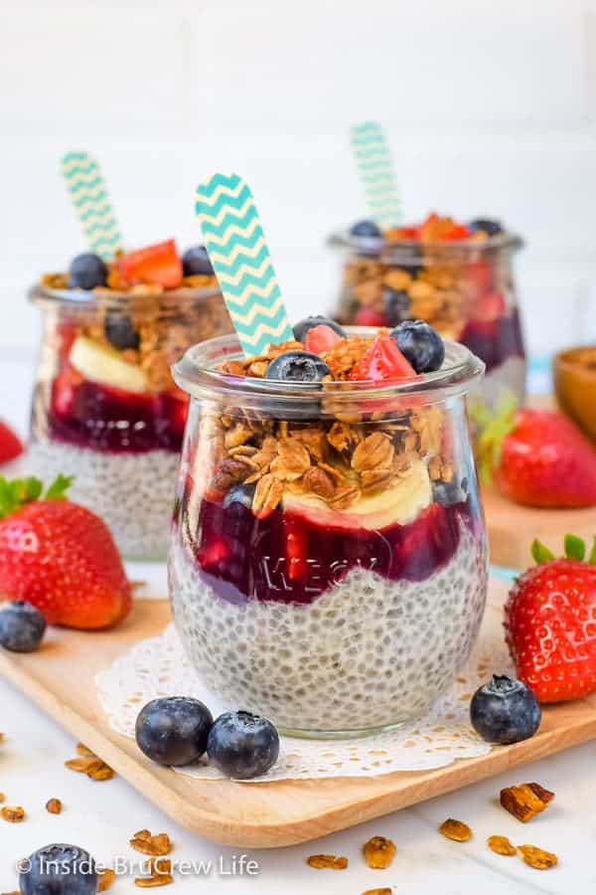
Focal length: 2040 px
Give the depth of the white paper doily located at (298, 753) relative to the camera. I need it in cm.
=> 45.6 cm
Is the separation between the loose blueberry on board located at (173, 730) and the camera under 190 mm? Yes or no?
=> no
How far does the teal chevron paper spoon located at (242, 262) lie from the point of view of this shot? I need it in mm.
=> 476 mm
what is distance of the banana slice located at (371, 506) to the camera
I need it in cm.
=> 44.5 cm
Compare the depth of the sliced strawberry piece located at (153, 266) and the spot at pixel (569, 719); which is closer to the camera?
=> the spot at pixel (569, 719)
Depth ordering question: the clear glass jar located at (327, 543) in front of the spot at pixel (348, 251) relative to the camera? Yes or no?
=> yes
